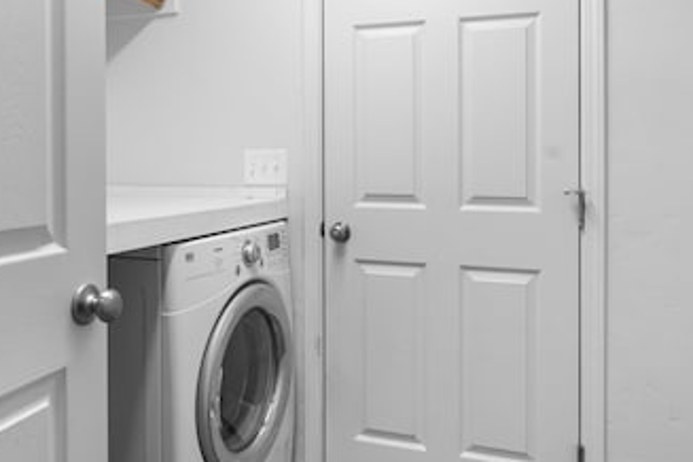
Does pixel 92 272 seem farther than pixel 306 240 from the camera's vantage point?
No

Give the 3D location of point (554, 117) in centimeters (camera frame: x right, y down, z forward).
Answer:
(58, -31, 212)

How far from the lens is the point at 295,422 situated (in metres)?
2.37

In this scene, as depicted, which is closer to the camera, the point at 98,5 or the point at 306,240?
the point at 98,5

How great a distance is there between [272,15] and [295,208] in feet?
2.04

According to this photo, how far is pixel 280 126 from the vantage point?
2402 mm

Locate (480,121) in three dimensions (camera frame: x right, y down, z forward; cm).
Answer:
(39, -31, 219)

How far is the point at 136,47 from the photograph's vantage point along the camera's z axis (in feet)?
8.52

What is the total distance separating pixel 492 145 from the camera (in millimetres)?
2180

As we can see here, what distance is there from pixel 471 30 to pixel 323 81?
475 millimetres

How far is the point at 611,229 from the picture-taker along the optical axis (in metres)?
2.06

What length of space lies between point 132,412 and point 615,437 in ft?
4.35

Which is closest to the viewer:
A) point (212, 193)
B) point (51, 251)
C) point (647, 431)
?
point (51, 251)

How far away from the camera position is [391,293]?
2290mm

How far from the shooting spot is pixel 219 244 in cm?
181

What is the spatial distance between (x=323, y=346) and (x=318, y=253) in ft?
1.00

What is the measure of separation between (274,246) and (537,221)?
77 cm

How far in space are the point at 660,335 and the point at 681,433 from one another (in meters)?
0.27

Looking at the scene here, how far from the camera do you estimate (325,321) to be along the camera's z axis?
2.36 meters

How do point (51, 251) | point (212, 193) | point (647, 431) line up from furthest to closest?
1. point (212, 193)
2. point (647, 431)
3. point (51, 251)

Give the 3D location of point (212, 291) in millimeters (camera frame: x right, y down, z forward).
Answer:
(-324, 148, 1759)

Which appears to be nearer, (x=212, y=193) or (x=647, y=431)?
(x=647, y=431)

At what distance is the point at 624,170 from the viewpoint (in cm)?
205
